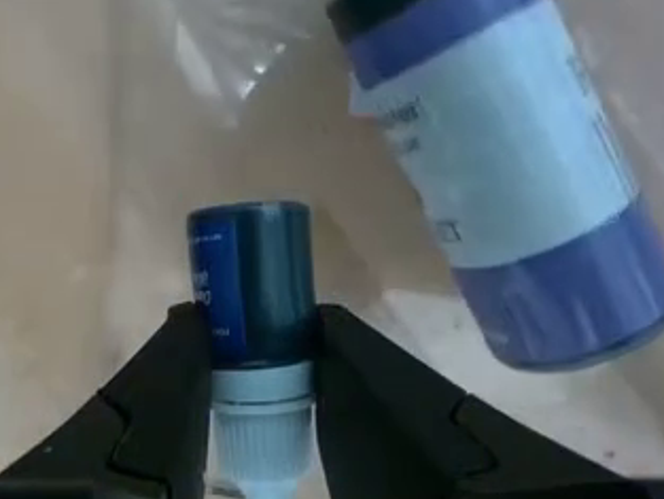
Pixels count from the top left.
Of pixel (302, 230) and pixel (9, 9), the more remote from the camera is pixel (9, 9).
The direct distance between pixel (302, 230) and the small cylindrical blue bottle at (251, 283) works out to 1.2 centimeters.
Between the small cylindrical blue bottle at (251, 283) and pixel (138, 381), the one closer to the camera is pixel (138, 381).
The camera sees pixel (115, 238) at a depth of 16.8 centimeters.
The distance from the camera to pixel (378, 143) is 16.4 centimeters.
